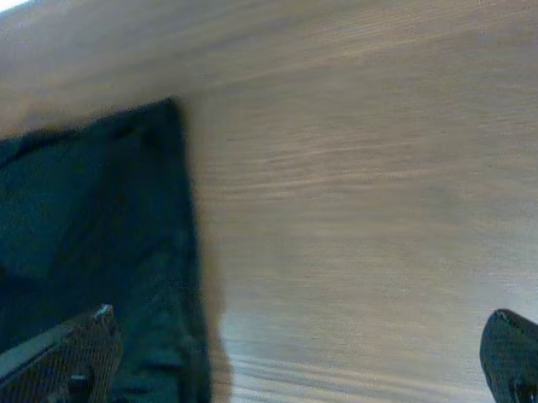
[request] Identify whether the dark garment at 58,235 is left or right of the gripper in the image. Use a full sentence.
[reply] To line up with the dark garment at 58,235, the gripper must shift left.
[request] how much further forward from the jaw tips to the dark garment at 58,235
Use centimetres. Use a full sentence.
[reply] Ignoring sideways offset, the dark garment at 58,235 is ahead of the fingertips along the gripper's axis by 26.2cm.
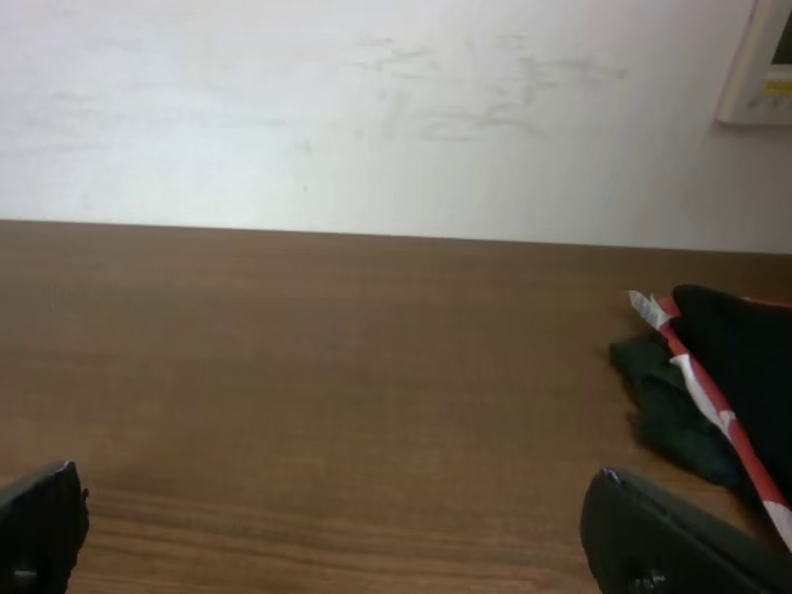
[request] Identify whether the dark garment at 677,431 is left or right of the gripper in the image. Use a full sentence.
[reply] To line up with the dark garment at 677,431, the gripper must shift right.
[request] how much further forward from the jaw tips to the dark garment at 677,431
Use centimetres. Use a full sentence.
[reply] Ignoring sideways offset, the dark garment at 677,431 is ahead of the fingertips along the gripper's axis by 20.2cm.
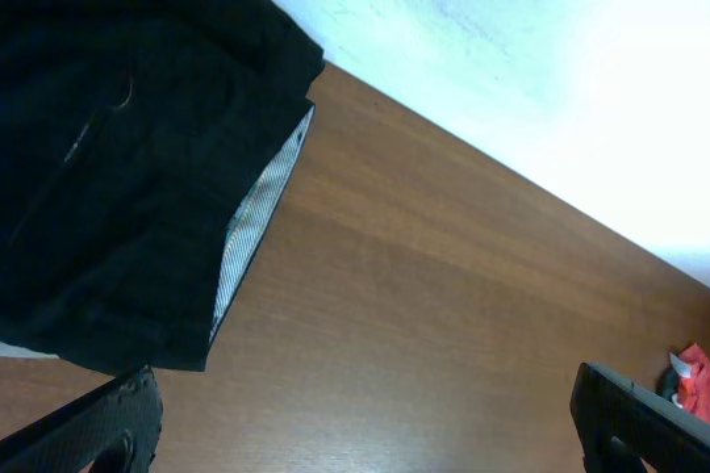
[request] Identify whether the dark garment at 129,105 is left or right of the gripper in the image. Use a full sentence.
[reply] To line up with the dark garment, the gripper must shift left.
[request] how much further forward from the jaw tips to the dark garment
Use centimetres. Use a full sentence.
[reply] Ignoring sideways offset, the dark garment is ahead of the fingertips along the gripper's axis by 23.2cm.
